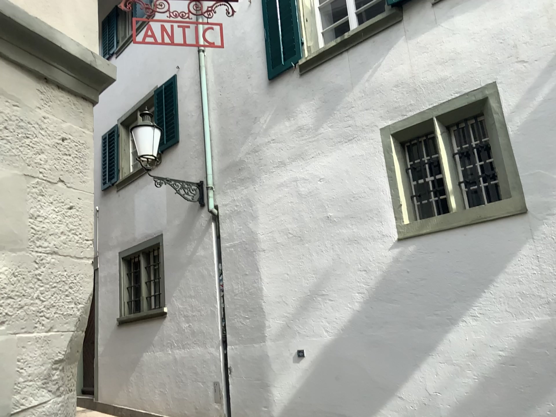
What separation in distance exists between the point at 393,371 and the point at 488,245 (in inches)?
63.9

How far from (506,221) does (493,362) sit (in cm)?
128

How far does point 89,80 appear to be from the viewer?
2113 millimetres

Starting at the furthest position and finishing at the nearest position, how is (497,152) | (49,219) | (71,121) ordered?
1. (497,152)
2. (71,121)
3. (49,219)

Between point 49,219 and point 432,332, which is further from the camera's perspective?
point 432,332

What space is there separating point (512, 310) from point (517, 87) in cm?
206

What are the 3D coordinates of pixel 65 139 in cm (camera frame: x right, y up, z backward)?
(-88, 30, -196)

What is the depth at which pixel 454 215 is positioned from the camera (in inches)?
181

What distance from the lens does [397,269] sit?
4949 millimetres

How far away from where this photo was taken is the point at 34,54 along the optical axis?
6.16 feet

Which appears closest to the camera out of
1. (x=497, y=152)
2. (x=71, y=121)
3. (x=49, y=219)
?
(x=49, y=219)

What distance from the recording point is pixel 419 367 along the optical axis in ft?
15.2

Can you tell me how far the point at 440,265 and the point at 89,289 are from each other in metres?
3.65

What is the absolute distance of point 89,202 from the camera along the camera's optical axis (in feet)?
6.59

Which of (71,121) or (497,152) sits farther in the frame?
(497,152)

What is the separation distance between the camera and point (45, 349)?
169 centimetres

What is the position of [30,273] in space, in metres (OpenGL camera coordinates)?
(-0.89, -0.24, -1.71)

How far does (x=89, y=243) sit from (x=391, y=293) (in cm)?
371

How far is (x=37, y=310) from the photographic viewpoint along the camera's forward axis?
5.56 feet

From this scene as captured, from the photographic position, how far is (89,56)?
6.78 feet

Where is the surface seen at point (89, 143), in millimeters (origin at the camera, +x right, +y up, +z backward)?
(-831, 295, -2092)

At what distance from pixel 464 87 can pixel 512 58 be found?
49 centimetres
